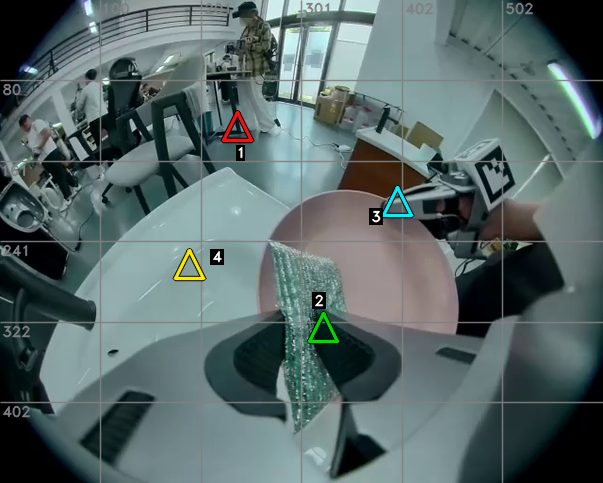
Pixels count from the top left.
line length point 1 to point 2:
203.8 centimetres.
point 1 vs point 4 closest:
Point 4.
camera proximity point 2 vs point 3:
Point 2.
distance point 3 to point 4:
28.7 centimetres.
